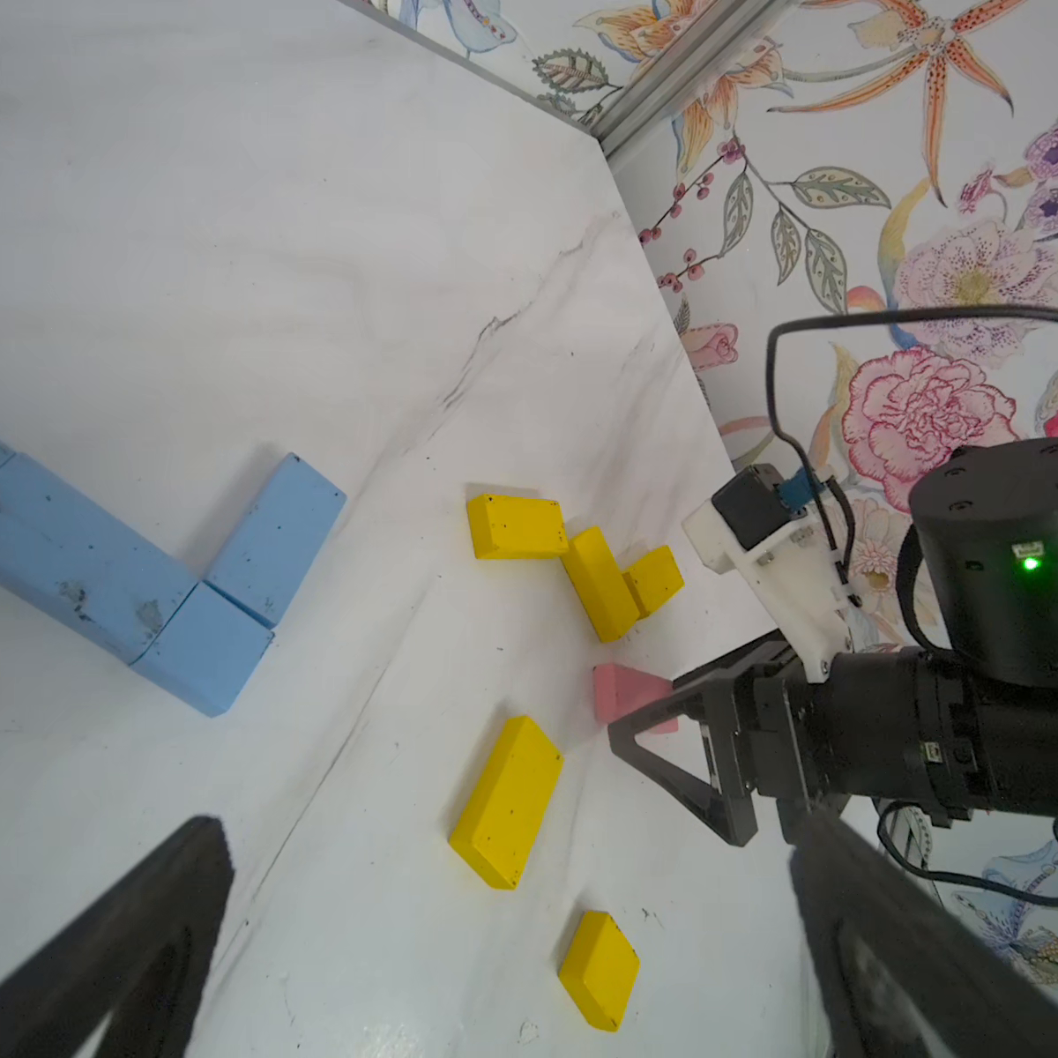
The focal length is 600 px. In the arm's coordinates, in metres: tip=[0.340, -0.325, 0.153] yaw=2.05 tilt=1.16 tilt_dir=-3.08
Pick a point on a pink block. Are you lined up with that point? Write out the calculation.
Pink block: at (625, 689)
Where the gripper would land if lowered straight down: (205, 868)
Error right in the picture ≈ 0.206 m
Error up in the picture ≈ 0.087 m
Picture right, in the arm's axes = (cos(yaw), sin(yaw)) = (cos(2.05), sin(2.05)) = (-0.461, 0.887)
Picture up, in the arm's axes = (-sin(yaw), cos(yaw)) = (-0.887, -0.461)
Move = error right × picture right + error up × picture up = 0.206 × (-0.461, 0.887) + 0.087 × (-0.887, -0.461) = (-0.172, 0.143) m
New position = tip + move = (0.340, -0.325) + (-0.172, 0.143) = (0.168, -0.182) m
Distance to move = √((-0.172)² + 0.143²) = 0.224 m
Lined up (within 0.02 m)? 0.224 ≥ 0.02, so no
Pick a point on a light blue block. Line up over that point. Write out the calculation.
Light blue block: at (32, 534)
Where the gripper would land if lowered straight down: (205, 868)
Error right in the picture ≈ -0.072 m
Error up in the picture ≈ 0.076 m
Picture right, in the arm's axes = (cos(yaw), sin(yaw)) = (cos(2.05), sin(2.05)) = (-0.461, 0.887)
Picture up, in the arm's axes = (-sin(yaw), cos(yaw)) = (-0.887, -0.461)
Move = error right × picture right + error up × picture up = -0.072 × (-0.461, 0.887) + 0.076 × (-0.887, -0.461) = (-0.034, -0.099) m
New position = tip + move = (0.340, -0.325) + (-0.034, -0.099) = (0.306, -0.424) m
Distance to move = √((-0.034)² + (-0.099)²) = 0.105 m
Lined up before the move (within 0.02 m)? 0.105 ≥ 0.02, so no
